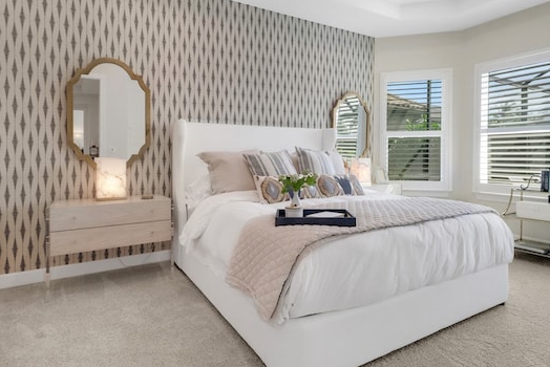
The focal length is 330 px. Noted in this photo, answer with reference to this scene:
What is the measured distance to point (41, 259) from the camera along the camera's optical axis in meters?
2.64

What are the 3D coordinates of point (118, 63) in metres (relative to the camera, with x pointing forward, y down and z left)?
(2.85, -1.09, 1.42)

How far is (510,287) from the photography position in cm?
280

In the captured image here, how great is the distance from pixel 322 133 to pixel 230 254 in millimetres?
2519

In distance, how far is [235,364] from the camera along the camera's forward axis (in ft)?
5.53

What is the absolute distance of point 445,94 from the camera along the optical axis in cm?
455

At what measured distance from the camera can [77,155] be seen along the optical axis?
2740mm

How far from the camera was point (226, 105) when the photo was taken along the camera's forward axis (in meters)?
3.51

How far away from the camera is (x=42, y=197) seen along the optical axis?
8.63ft

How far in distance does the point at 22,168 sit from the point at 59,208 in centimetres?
60

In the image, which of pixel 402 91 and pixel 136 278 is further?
pixel 402 91

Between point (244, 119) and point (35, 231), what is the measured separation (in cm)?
223

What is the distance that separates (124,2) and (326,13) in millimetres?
2199

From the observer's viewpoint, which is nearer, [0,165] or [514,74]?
[0,165]

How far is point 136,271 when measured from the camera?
2946 millimetres

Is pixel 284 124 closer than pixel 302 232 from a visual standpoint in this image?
No

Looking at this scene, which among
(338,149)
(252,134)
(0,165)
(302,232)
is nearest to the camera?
(302,232)

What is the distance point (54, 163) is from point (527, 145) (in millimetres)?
4940

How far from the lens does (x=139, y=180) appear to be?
3054 mm

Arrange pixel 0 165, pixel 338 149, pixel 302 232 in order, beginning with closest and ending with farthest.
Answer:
pixel 302 232, pixel 0 165, pixel 338 149

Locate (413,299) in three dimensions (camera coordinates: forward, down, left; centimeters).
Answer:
(185, 62, -73)

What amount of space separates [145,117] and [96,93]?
1.51 feet

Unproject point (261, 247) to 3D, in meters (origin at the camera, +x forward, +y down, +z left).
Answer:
(1.66, 0.32, 0.07)
